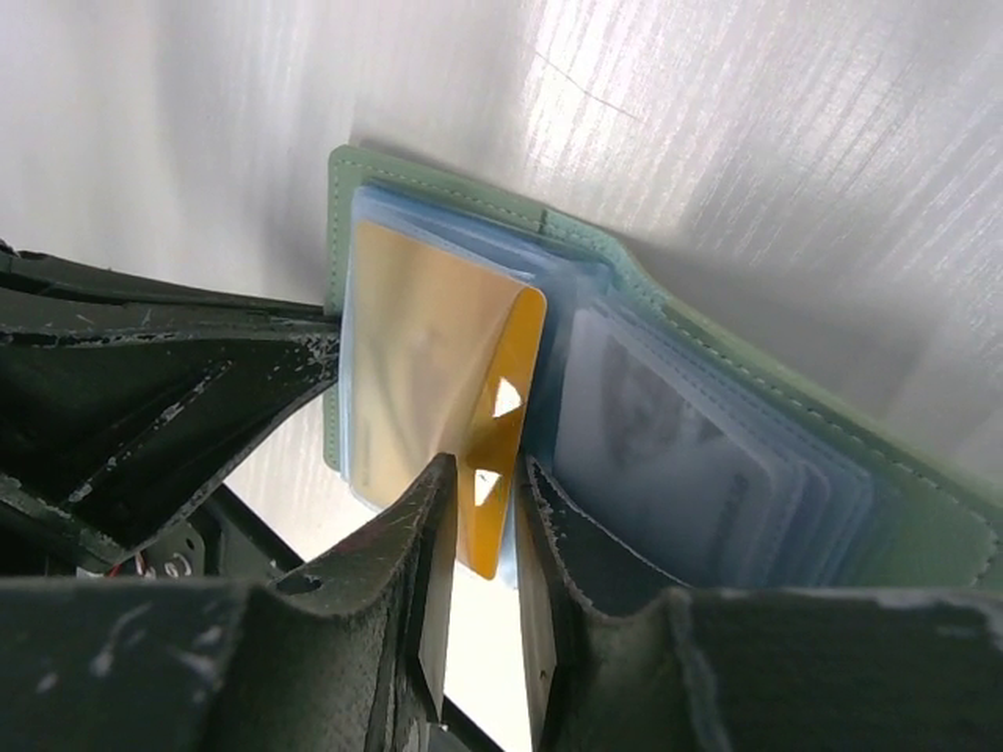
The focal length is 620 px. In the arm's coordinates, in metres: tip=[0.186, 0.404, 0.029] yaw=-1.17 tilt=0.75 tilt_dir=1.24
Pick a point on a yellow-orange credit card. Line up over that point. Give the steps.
Yellow-orange credit card: at (447, 329)
Where the gripper would land: (486, 464)
Gap right in the picture ~ -0.009 m
Gap up in the picture ~ 0.033 m
Picture right, in the arm's axes = (cos(yaw), sin(yaw)) = (cos(-1.17), sin(-1.17)) = (0.390, -0.921)
Picture up, in the arm's axes = (-sin(yaw), cos(yaw)) = (0.921, 0.390)
Move = gap right * picture right + gap up * picture up = -0.009 * (0.390, -0.921) + 0.033 * (0.921, 0.390) = (0.027, 0.021) m
New position = tip + move = (0.186, 0.404) + (0.027, 0.021) = (0.213, 0.425) m
Distance to move = sqrt(0.027**2 + 0.021**2) = 0.034 m
Already lined up (within 0.02 m)? 0.034 >= 0.02, so no
